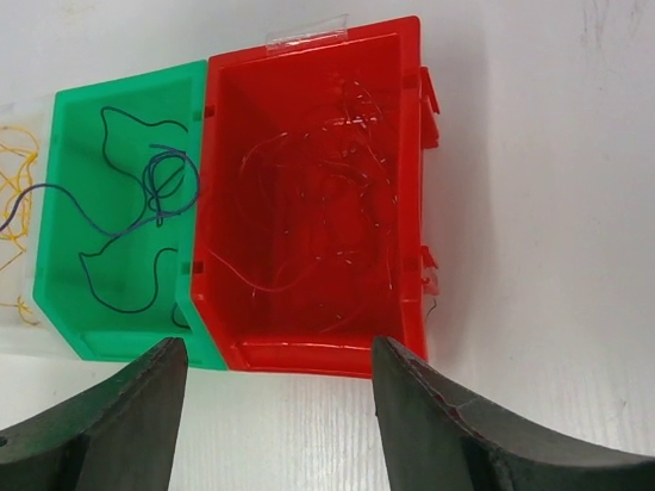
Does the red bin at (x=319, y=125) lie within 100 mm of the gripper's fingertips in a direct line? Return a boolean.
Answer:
False
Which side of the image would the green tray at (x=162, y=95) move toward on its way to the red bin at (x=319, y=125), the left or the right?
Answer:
Right.
